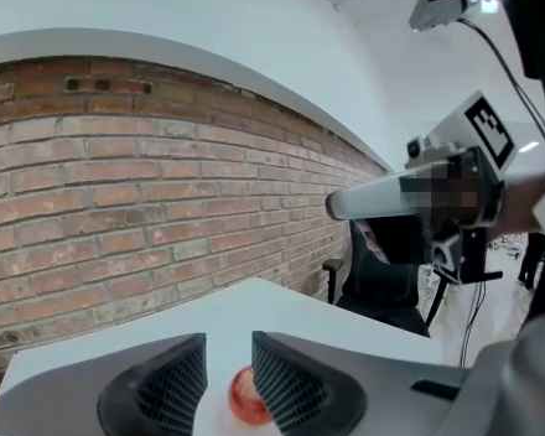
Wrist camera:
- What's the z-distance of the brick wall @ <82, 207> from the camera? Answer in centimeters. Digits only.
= 27.0
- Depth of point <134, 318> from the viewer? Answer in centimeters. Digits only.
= 33.7
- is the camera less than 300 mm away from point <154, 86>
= no
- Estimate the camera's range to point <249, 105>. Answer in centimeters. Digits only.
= 63.8
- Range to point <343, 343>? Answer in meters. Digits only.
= 0.314
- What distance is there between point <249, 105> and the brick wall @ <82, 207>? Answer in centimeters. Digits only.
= 61.1
